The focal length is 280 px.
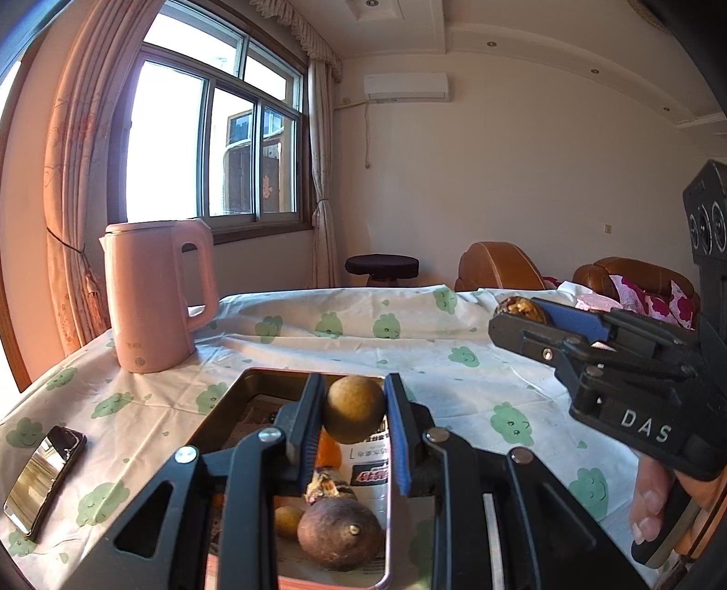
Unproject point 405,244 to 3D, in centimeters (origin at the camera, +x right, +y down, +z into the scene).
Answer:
(38.5, -46.9, 256.2)

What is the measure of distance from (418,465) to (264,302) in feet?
1.417

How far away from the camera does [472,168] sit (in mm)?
2219

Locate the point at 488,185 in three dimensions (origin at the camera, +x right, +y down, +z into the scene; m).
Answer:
(1.127, -0.994, 2.223)

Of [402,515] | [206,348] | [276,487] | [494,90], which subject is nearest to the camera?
[276,487]

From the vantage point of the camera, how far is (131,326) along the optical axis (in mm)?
290

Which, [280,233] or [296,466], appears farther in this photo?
[280,233]

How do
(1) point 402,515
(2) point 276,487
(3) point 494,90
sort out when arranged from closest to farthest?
1. (2) point 276,487
2. (1) point 402,515
3. (3) point 494,90

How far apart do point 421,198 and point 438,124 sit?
2.491 feet

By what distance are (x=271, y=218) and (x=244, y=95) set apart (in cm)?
95.4

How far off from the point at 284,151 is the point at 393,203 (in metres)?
1.083

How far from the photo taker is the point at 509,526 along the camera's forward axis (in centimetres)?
4.6

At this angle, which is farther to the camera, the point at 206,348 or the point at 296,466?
the point at 206,348

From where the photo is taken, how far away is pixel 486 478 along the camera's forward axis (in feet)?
0.202

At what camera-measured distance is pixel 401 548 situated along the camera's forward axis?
124mm

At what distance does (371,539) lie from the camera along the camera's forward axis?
0.106 m

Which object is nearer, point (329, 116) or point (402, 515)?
point (402, 515)

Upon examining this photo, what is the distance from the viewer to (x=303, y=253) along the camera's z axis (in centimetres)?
228.4

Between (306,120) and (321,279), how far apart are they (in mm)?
1459

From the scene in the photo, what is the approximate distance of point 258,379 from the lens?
27.1 centimetres

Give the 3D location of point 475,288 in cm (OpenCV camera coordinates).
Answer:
(71.9, -5.0, 171.0)

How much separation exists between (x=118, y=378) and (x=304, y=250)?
2089 millimetres

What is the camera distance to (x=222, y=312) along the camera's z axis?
0.439m
